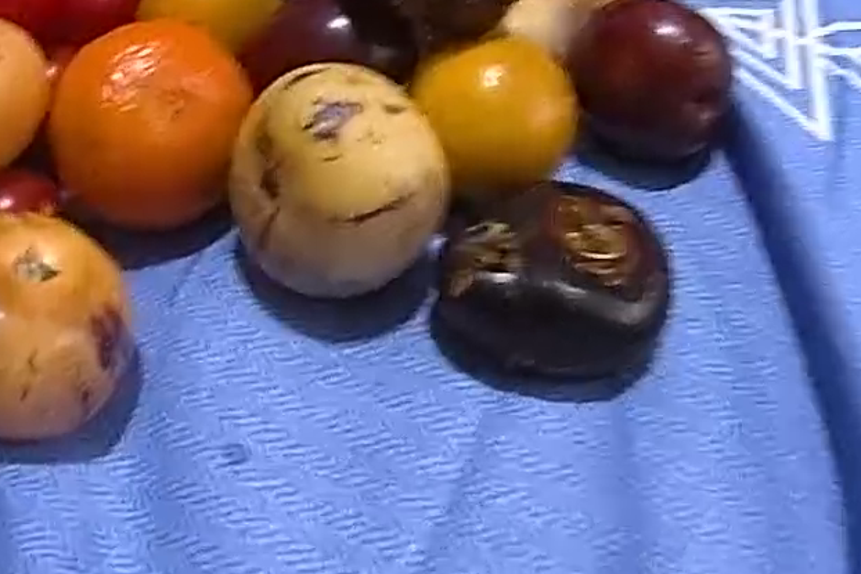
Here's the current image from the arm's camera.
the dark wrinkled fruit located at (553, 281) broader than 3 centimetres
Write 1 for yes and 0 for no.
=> 1
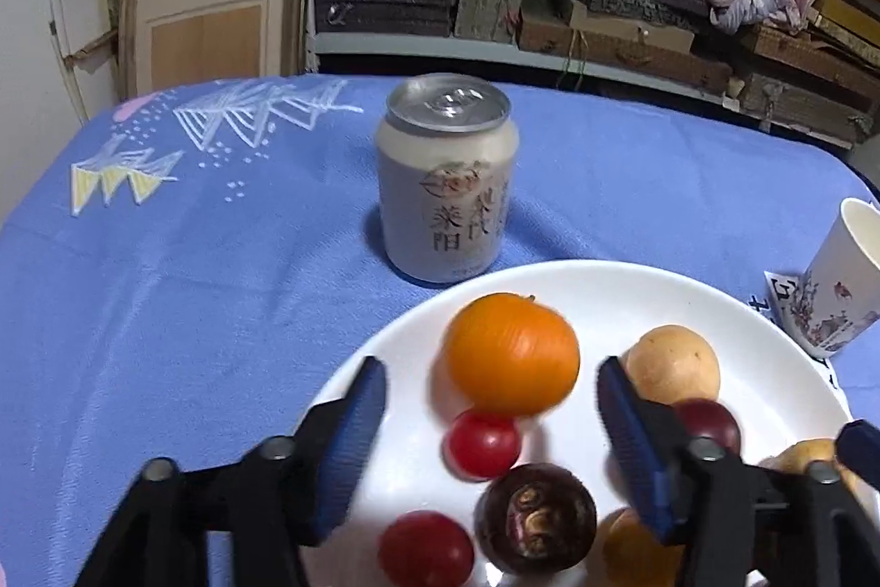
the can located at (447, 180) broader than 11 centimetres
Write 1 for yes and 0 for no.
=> 0
